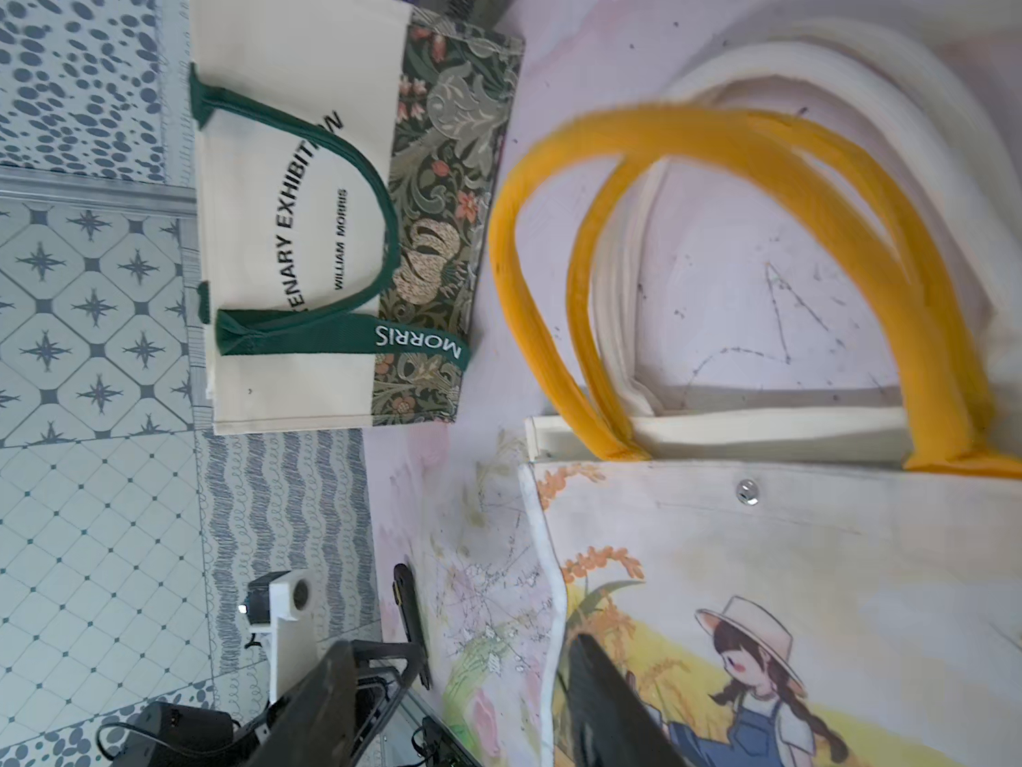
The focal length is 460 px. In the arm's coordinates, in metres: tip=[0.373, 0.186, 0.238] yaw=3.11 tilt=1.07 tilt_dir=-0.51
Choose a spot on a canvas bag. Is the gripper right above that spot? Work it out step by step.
Canvas bag: at (347, 100)
Going straight down, the gripper lands at: (842, 521)
Gap right in the picture ≈ -0.284 m
Gap up in the picture ≈ 0.257 m
Picture right, in the arm's axes = (cos(yaw), sin(yaw)) = (cos(3.11), sin(3.11)) = (-1.000, 0.032)
Picture up, in the arm's axes = (-sin(yaw), cos(yaw)) = (-0.032, -1.000)
Move = gap right * picture right + gap up * picture up = -0.284 * (-1.000, 0.032) + 0.257 * (-0.032, -1.000) = (0.276, -0.266) m
Target = tip + move = (0.373, 0.186) + (0.276, -0.266) = (0.649, -0.080) m
Distance to move = sqrt(0.276^2 + (-0.266)^2) = 0.383 m
Lined up (within 0.02 m)? 0.383 >= 0.02, so no
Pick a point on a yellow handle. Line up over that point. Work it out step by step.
Yellow handle: at (953, 434)
Going straight down, the gripper lands at: (842, 521)
Gap right in the picture ≈ 0.031 m
Gap up in the picture ≈ 0.037 m
Picture right, in the arm's axes = (cos(yaw), sin(yaw)) = (cos(3.11), sin(3.11)) = (-1.000, 0.032)
Picture up, in the arm's axes = (-sin(yaw), cos(yaw)) = (-0.032, -1.000)
Move = gap right * picture right + gap up * picture up = 0.031 * (-1.000, 0.032) + 0.037 * (-0.032, -1.000) = (-0.032, -0.036) m
Target = tip + move = (0.373, 0.186) + (-0.032, -0.036) = (0.341, 0.150) m
Distance to move = sqrt((-0.032)^2 + (-0.036)^2) = 0.048 m
Lined up before moving (within 0.02 m)? 0.048 >= 0.02, so no
